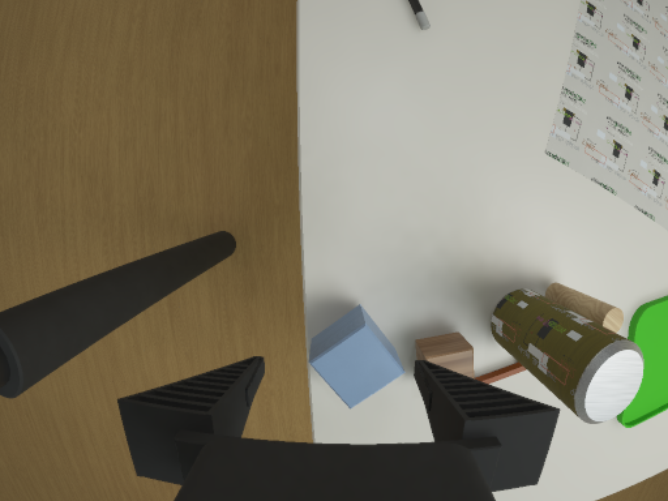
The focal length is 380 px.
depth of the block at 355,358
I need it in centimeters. Roughly 25 cm from the viewpoint.
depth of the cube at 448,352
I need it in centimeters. Roughly 26 cm from the viewpoint.
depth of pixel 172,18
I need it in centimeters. Roughly 112 cm from the viewpoint.
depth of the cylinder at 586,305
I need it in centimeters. Roughly 23 cm from the viewpoint.
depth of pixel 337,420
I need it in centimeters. Roughly 31 cm from the viewpoint.
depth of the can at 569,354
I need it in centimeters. Roughly 18 cm from the viewpoint.
